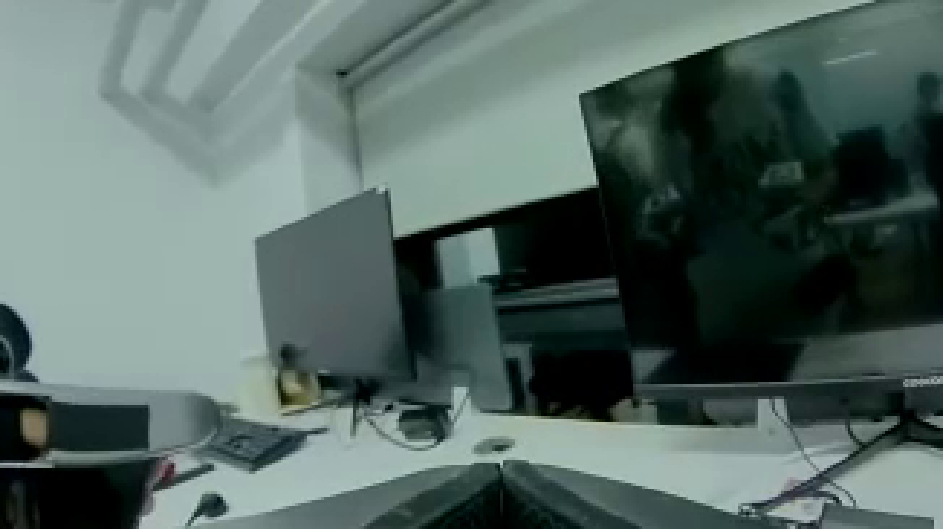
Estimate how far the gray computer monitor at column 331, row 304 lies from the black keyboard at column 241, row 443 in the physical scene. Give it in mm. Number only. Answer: 332
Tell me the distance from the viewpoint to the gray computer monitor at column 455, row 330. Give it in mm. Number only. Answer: 806
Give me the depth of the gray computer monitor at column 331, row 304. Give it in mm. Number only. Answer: 888
